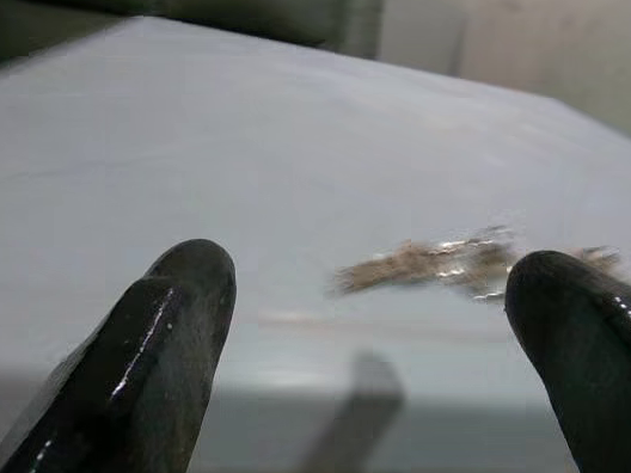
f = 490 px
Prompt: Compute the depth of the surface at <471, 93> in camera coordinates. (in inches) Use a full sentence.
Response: Along the camera's viewing axis, the surface at <471, 93> is 31.0 in out.

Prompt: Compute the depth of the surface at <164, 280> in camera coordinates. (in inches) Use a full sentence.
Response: Along the camera's viewing axis, the surface at <164, 280> is 3.2 in out.

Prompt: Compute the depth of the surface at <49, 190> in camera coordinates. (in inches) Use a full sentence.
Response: Along the camera's viewing axis, the surface at <49, 190> is 9.5 in out.

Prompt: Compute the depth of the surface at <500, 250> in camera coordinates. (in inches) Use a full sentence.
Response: Along the camera's viewing axis, the surface at <500, 250> is 10.2 in out.

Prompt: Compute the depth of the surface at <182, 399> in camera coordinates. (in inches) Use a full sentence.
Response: Along the camera's viewing axis, the surface at <182, 399> is 2.9 in out.

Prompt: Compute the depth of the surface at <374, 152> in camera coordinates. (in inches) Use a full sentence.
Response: Along the camera's viewing axis, the surface at <374, 152> is 16.1 in out.

